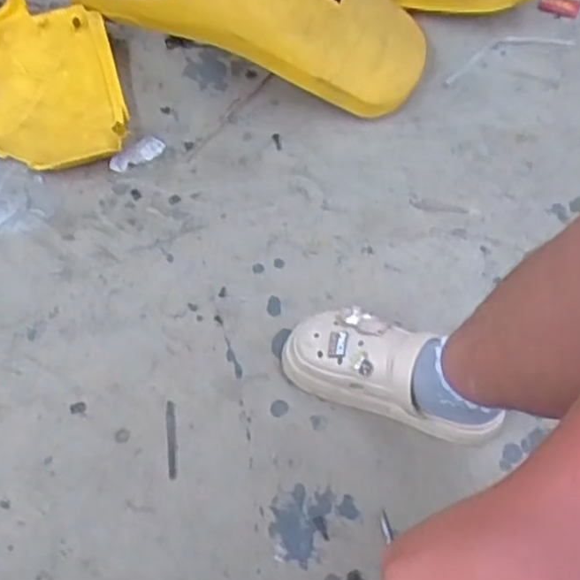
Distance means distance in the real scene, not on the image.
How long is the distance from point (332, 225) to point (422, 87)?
322 millimetres

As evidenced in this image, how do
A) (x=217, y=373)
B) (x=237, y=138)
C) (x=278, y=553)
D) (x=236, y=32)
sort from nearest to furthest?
(x=278, y=553)
(x=217, y=373)
(x=236, y=32)
(x=237, y=138)

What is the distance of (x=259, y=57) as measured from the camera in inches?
40.44

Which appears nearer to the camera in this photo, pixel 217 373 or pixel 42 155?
pixel 217 373

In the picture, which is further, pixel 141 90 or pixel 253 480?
pixel 141 90

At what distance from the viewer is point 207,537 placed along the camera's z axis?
2.605 ft

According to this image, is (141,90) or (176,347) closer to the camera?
(176,347)

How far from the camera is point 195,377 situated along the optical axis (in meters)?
0.894

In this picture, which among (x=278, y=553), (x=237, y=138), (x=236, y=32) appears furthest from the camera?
(x=237, y=138)

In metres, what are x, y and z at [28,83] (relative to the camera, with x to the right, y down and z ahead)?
(-0.434, -0.343, 1.133)

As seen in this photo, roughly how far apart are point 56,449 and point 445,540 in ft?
2.226

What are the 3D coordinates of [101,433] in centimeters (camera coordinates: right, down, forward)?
(-22.8, 17.3, 85.2)

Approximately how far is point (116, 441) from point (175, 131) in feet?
1.634

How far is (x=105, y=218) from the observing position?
39.81 inches

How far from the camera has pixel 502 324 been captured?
0.558m

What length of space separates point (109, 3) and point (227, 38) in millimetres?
245

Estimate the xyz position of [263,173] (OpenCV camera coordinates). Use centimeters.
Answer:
(-4.1, -17.8, 106.3)

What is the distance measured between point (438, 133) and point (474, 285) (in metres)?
0.276

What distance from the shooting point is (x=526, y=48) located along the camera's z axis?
47.73 inches

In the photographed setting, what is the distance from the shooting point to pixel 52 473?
83.2 centimetres

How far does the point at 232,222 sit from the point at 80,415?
33.6 cm

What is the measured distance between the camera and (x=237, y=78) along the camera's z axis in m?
1.158

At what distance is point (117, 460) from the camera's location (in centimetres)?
83.8
